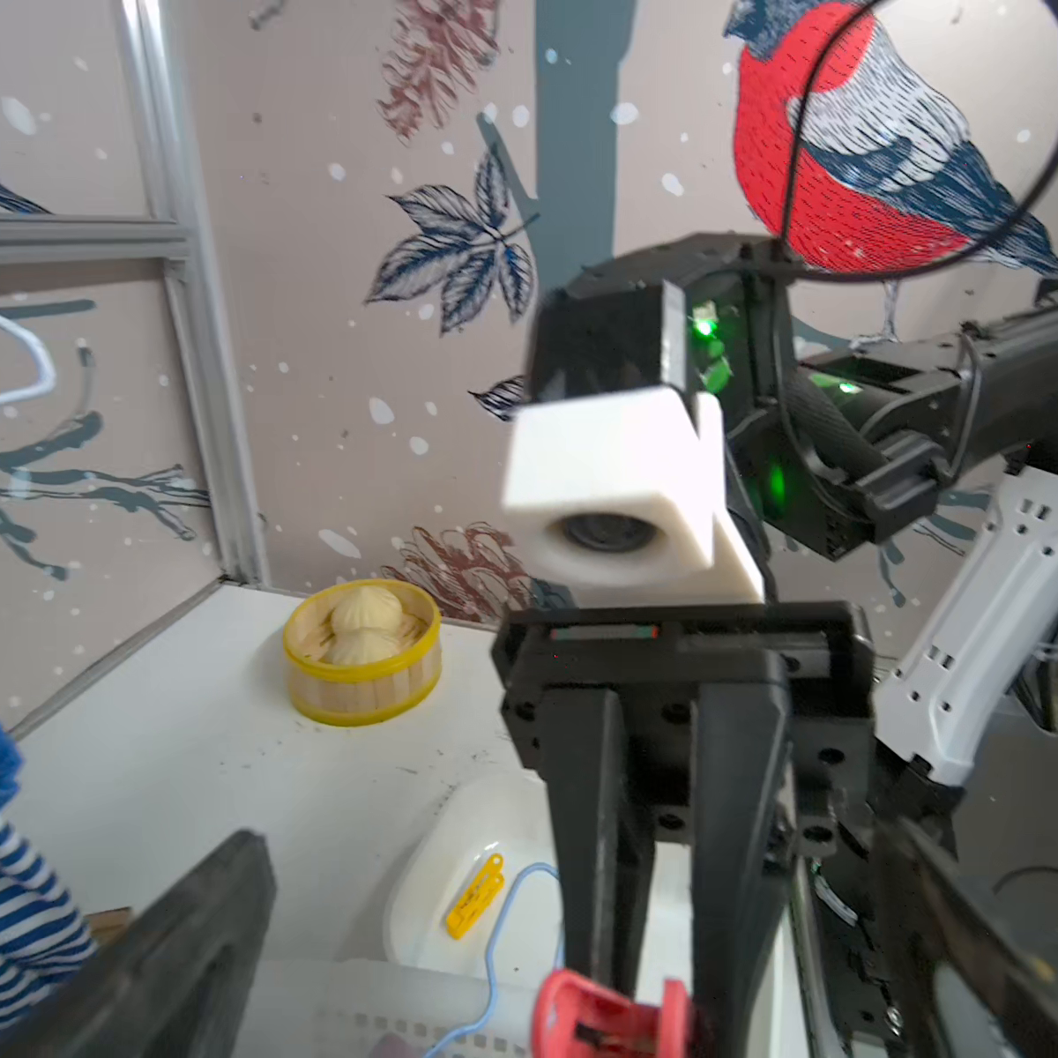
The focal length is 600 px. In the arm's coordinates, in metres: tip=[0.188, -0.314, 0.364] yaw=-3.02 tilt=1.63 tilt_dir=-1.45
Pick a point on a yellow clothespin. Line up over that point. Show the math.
Yellow clothespin: pixel (474, 897)
Spot straight below the gripper: (557, 999)
Error right in the image ≈ -0.056 m
Error up in the image ≈ 0.235 m
Image right, in the arm's axes = (cos(yaw), sin(yaw)) = (cos(-3.02), sin(-3.02)) = (-0.993, -0.121)
Image up, in the arm's axes = (-sin(yaw), cos(yaw)) = (0.121, -0.993)
Move = error right * image right + error up * image up = -0.056 * (-0.993, -0.121) + 0.235 * (0.121, -0.993) = (0.084, -0.227) m
Goal = tip + move = (0.188, -0.314) + (0.084, -0.227) = (0.272, -0.541) m
Distance to move = sqrt(0.084^2 + (-0.227)^2) = 0.242 m
Lined up before the move (within 0.02 m)? 0.242 >= 0.02, so no
